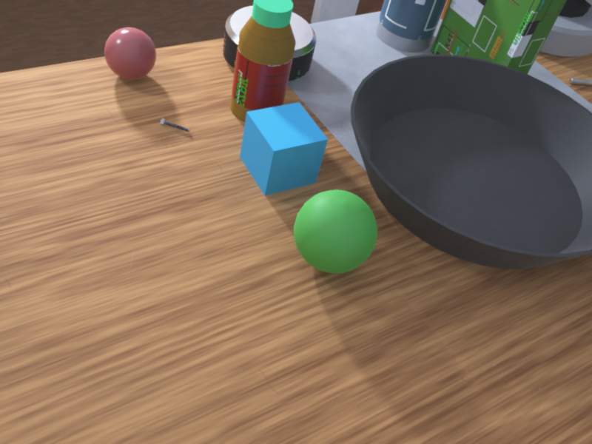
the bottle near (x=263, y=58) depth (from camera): 48.6 cm
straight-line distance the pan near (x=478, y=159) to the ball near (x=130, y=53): 30.9 cm
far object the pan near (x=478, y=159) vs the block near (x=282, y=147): the pan
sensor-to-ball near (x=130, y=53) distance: 51.5 cm
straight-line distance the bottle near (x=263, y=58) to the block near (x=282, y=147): 8.3 cm
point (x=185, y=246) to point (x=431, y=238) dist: 17.8 cm
